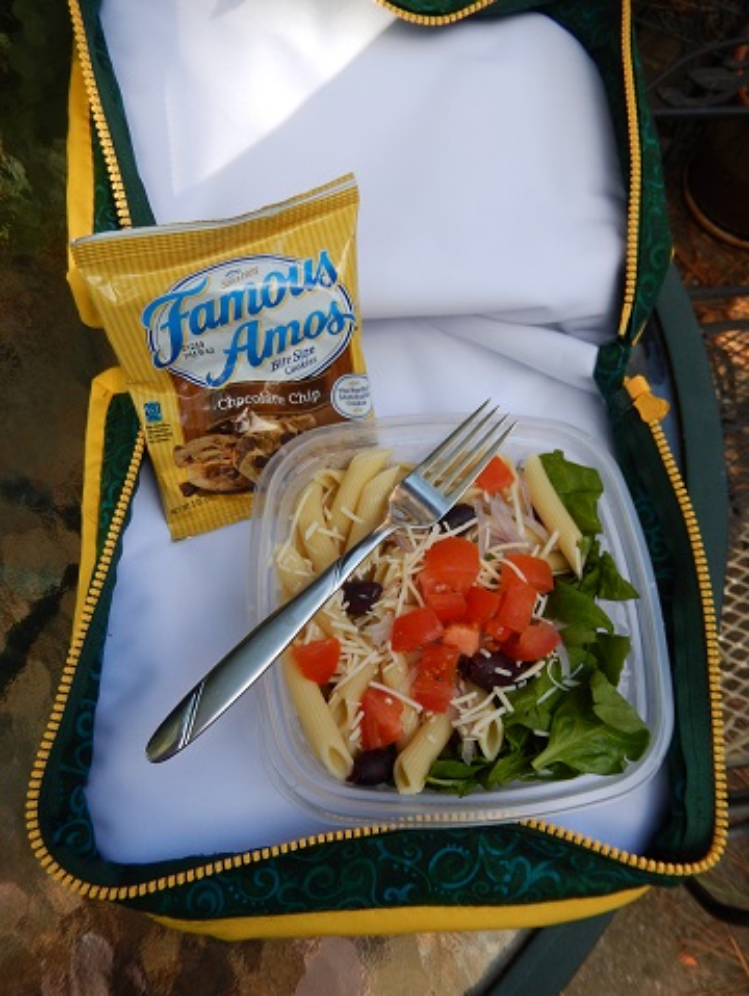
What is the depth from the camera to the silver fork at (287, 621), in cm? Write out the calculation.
Edges: (156, 764), (506, 413)
True span across the line of sight ≈ 18.9 cm
Span in pixels = √((506 − 156)² + (764 − 413)²) = 496 px
Focal length ≈ 720 px
Distance = focal length × true span / span in pixels = 720 × 18.9 / 496 = 27.4 cm
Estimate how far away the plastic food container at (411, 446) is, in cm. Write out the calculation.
Edges: (249, 620), (663, 620)
True span across the line of sight ≈ 17.3 cm
Span in pixels = 663 − 249 = 414 px
Distance = focal length × true span / span in pixels = 720 × 17.3 / 414 = 30.1 cm
